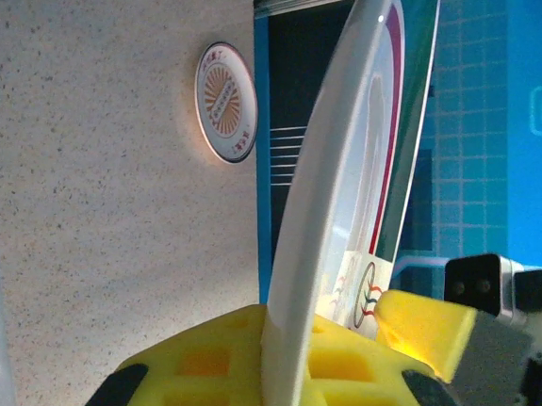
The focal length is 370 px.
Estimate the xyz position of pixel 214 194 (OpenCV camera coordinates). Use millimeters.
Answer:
(-84, -13, 548)

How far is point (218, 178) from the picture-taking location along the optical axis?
0.556 meters

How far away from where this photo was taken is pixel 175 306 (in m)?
0.468

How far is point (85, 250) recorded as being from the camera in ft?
1.134

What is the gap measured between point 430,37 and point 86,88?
0.314 metres

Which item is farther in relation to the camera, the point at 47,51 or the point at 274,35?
the point at 274,35

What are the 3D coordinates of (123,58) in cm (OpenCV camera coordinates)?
(-15.7, -15.4, 38.5)

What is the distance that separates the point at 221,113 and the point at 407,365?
52.6cm

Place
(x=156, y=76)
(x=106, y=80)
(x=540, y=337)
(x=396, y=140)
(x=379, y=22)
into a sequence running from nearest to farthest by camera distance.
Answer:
(x=379, y=22) < (x=396, y=140) < (x=540, y=337) < (x=106, y=80) < (x=156, y=76)

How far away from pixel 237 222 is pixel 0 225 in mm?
367

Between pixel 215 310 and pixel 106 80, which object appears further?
pixel 215 310

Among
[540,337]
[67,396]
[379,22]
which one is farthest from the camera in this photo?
[67,396]

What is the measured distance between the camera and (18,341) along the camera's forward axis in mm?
290

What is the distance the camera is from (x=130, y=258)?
397 millimetres

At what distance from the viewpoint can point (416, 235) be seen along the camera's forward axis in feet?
2.090

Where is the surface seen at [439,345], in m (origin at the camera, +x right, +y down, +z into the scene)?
(0.071, 0.060, 0.155)

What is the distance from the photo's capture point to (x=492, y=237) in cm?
58.7

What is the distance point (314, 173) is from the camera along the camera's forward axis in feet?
0.197

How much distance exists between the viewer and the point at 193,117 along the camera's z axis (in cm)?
49.9

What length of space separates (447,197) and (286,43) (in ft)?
1.378

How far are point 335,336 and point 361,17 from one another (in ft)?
0.204

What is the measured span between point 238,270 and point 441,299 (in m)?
0.346
